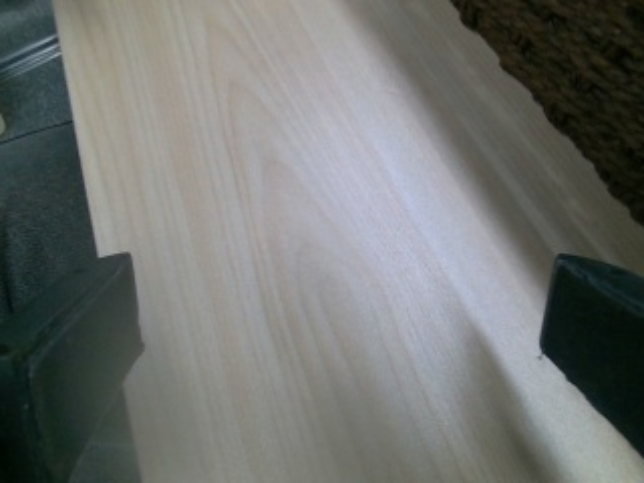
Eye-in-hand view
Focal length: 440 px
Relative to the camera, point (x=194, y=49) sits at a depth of 19.2 centimetres.
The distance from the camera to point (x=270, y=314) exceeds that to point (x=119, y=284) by 5.7 centimetres.
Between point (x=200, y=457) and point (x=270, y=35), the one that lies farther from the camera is point (x=270, y=35).
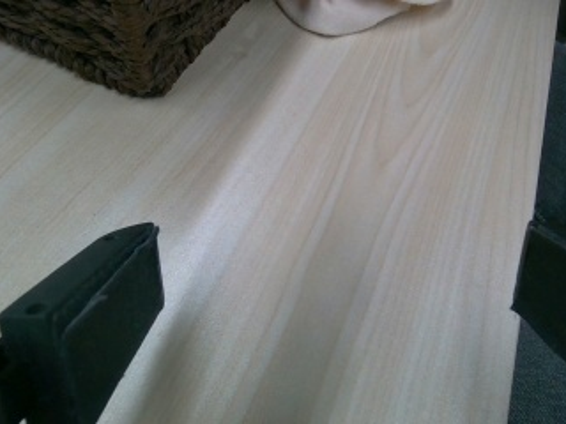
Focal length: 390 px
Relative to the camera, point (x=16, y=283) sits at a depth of 12.0 centimetres.
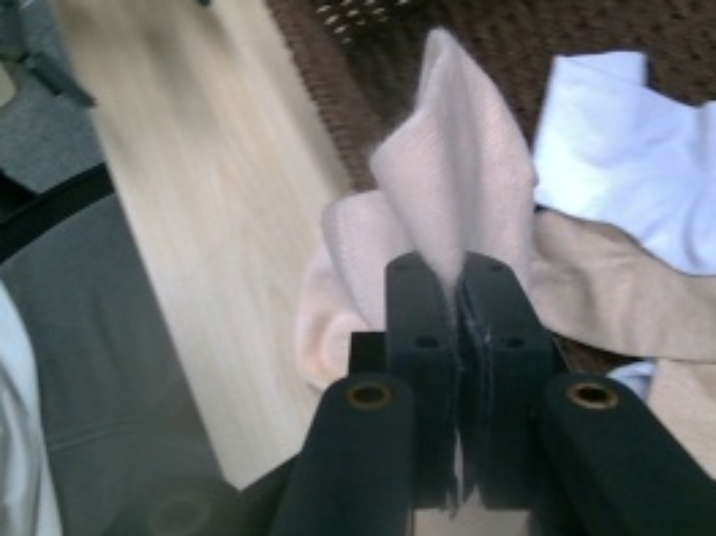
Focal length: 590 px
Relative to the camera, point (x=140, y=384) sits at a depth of 48.1 centimetres.
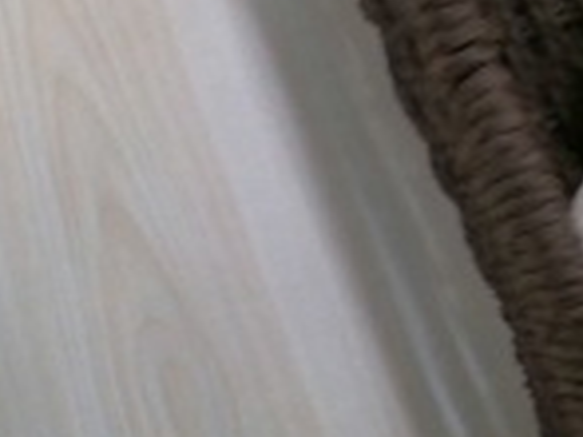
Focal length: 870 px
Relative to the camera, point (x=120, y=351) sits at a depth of 24.8 centimetres.
